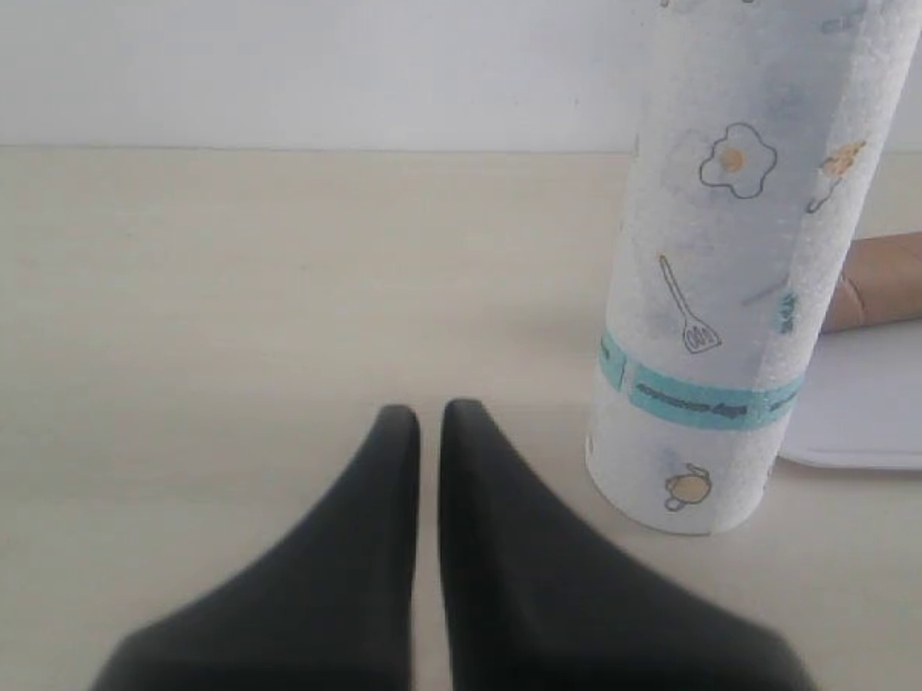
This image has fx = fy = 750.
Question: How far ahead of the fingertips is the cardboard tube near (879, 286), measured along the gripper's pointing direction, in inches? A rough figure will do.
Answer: ~12 inches

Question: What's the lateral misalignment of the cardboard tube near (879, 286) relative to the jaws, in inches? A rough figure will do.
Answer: 10 inches to the right

